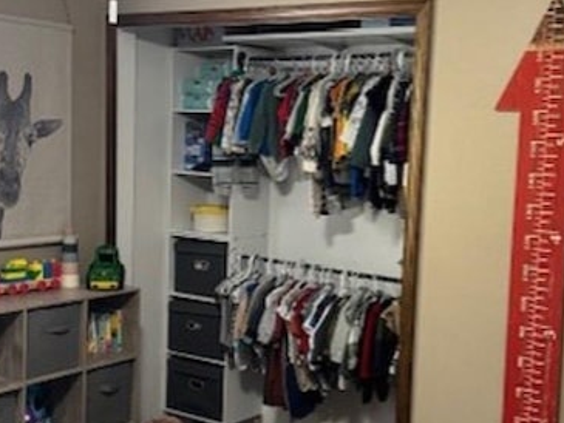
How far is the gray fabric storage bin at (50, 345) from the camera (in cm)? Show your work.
Edges: (53, 306), (53, 374)
Physical span ≈ 27.8 cm
Span in pixels = 374 - 306 = 68 px
Focal length ≈ 900 px
Depth = focal length × physical span / span in pixels = 900 × 27.8 / 68 = 367.9 cm
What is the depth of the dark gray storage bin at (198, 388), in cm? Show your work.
Edges: (195, 359), (195, 418)
Physical span ≈ 29.4 cm
Span in pixels = 418 - 359 = 59 px
Depth = focal length × physical span / span in pixels = 900 × 29.4 / 59 = 448.5 cm
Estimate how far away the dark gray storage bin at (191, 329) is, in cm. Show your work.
Edges: (196, 300), (196, 357)
Physical span ≈ 28.2 cm
Span in pixels = 357 - 300 = 57 px
Depth = focal length × physical span / span in pixels = 900 × 28.2 / 57 = 445.3 cm
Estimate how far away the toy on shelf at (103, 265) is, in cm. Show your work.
Edges: (105, 245), (105, 291)
Physical span ≈ 20.8 cm
Span in pixels = 291 - 245 = 46 px
Depth = focal length × physical span / span in pixels = 900 × 20.8 / 46 = 407.0 cm
